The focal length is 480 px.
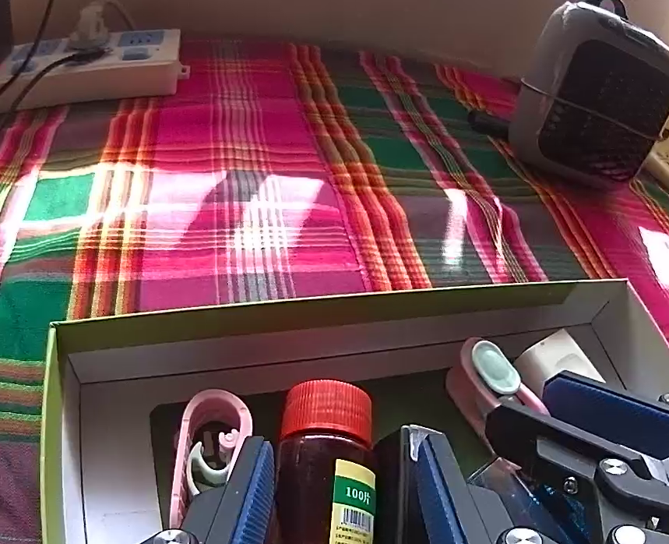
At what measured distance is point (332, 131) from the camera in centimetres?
30.5

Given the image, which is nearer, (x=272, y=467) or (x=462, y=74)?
(x=272, y=467)

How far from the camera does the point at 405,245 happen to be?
238mm

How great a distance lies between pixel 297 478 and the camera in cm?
11.8

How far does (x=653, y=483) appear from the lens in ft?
0.301

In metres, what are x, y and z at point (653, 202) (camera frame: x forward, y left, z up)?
(0.370, -0.293, 0.073)

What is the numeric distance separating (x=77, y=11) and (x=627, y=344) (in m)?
0.485

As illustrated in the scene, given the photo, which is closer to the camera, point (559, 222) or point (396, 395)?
point (396, 395)

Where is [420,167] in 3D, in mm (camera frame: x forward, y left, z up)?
(296, -54, 66)

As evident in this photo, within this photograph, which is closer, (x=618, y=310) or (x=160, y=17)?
(x=618, y=310)

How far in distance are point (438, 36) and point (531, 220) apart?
0.252 m

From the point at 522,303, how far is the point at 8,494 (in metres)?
0.206

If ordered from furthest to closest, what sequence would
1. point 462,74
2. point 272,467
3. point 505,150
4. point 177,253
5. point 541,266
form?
point 462,74, point 505,150, point 541,266, point 177,253, point 272,467

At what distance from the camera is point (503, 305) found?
185mm

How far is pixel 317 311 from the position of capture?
6.22 inches

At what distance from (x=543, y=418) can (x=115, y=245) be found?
0.598ft

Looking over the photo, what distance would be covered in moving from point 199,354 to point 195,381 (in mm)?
12

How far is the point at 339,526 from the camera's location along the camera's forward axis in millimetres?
109

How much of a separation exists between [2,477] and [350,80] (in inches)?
13.97

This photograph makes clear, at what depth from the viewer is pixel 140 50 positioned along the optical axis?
28.8 cm

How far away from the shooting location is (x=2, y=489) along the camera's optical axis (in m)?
0.118

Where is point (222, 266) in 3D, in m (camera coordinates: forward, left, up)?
(0.203, 0.048, 0.003)

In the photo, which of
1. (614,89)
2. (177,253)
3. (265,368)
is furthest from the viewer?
(614,89)
